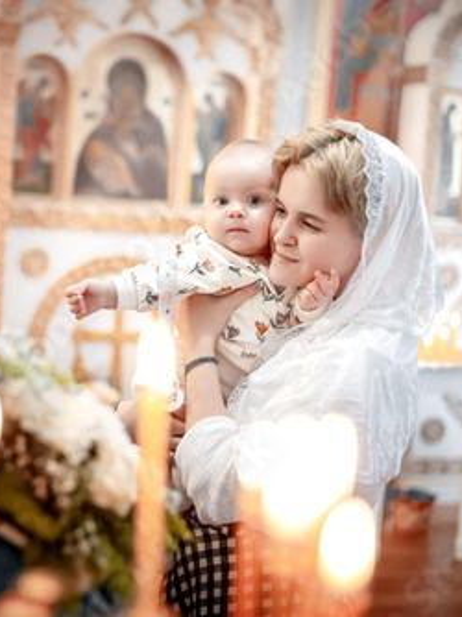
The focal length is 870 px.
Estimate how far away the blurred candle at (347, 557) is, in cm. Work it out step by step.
Opposite edges: (347, 498), (347, 616)
Real size ≈ 13.4 cm
Size in pixels = 616 - 498 = 118 px
Distance from the camera = focal length · real size / size in pixels = 870 · 13.4 / 118 = 98.8 cm
